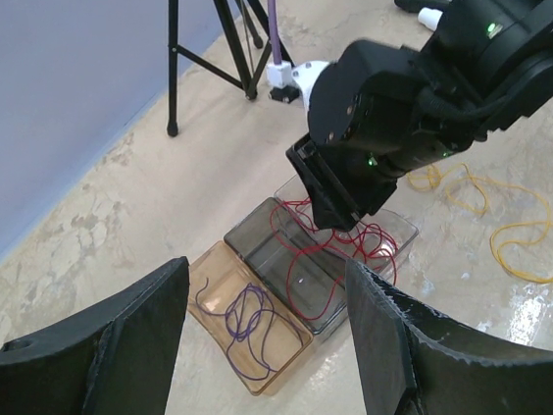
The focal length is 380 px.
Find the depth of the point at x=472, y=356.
Roughly 5.8 centimetres from the viewpoint.
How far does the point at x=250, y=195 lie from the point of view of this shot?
I'd estimate 56.3 centimetres.
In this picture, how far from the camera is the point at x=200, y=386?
It's roughly 43.9 centimetres from the lens.
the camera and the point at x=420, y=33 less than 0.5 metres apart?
No
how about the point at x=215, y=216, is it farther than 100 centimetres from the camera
No
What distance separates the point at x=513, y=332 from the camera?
Depth: 40.0 centimetres.
